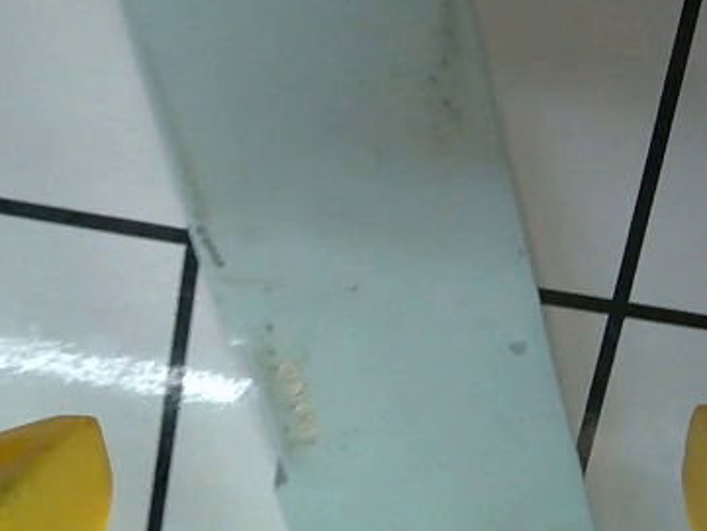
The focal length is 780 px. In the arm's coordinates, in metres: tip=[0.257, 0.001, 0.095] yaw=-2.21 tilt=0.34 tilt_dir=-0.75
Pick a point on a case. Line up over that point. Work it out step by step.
Case: at (357, 240)
Where the gripper would land: (375, 300)
Error right in the picture: about -0.003 m
Error up in the picture: about 0.013 m
Picture right, in the arm's axes = (cos(yaw), sin(yaw)) = (cos(-2.21), sin(-2.21)) = (-0.597, -0.803)
Picture up, in the arm's axes = (-sin(yaw), cos(yaw)) = (0.803, -0.597)
Move = error right * picture right + error up * picture up = -0.003 * (-0.597, -0.803) + 0.013 * (0.803, -0.597) = (0.012, -0.005) m
Target = tip + move = (0.257, 0.001) + (0.012, -0.005) = (0.269, -0.004) m
Distance to move = sqrt(0.012^2 + (-0.005)^2) = 0.013 m
Already lined up (within 0.02 m)? 0.013 < 0.02, so yes
